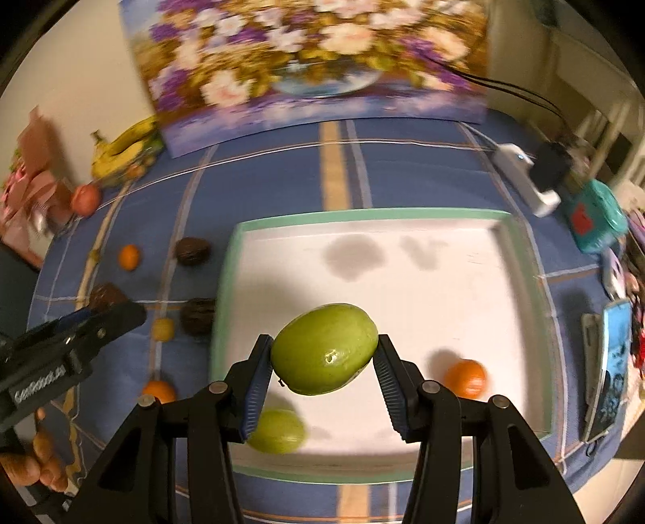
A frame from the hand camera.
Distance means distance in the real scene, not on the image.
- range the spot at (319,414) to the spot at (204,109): 45.8 centimetres
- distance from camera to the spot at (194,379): 20.5 centimetres
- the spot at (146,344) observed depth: 22.5 centimetres
